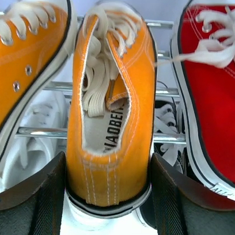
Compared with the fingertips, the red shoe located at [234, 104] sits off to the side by 10.2 cm right.
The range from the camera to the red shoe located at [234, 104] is 18.2 cm.
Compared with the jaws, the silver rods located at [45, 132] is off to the left.
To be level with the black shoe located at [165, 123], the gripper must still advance 14.1 cm.
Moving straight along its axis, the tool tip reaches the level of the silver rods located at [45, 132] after 5.7 cm.
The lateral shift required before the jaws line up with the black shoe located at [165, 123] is 8.0 cm right.
